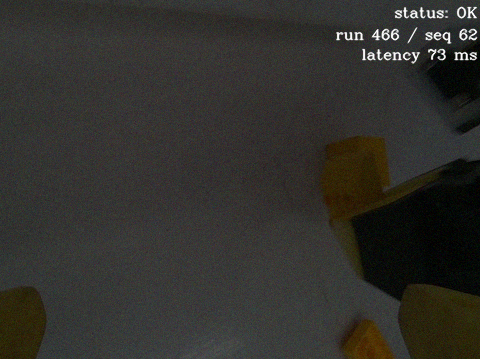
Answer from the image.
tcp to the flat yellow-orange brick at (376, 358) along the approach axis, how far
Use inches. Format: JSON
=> {"result_in": 4.3}
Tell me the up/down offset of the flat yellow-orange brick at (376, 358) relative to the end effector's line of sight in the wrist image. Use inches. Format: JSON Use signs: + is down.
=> {"down_in": 6.6}
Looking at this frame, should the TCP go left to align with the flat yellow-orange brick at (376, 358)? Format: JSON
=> {"result": false}
